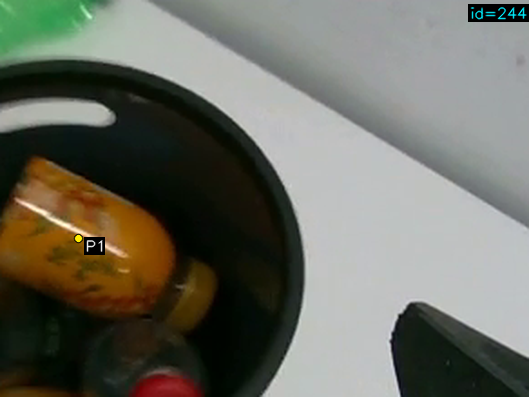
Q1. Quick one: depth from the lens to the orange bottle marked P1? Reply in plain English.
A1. By my estimate, the orange bottle marked P1 is 358 millimetres from the camera.

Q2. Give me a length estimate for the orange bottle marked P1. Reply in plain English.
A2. In the real world, the longest dimension of the orange bottle marked P1 is about 115 millimetres.

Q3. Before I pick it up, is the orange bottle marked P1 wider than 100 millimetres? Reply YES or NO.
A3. NO

